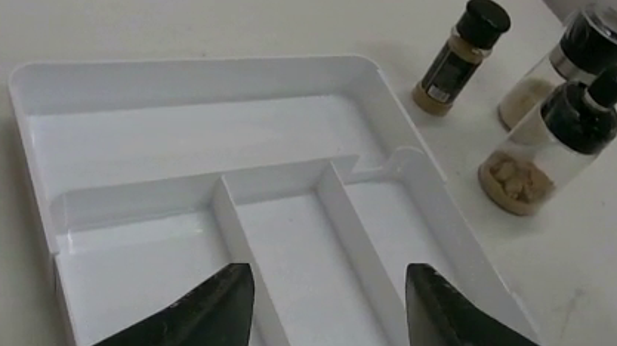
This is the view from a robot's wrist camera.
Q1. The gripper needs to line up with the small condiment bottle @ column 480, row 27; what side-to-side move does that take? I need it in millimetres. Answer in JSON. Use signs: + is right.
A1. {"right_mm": 113}

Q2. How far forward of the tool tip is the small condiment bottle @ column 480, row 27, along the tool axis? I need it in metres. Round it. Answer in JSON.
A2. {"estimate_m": 0.33}

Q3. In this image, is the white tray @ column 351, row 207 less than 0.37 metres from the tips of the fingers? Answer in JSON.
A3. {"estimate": true}

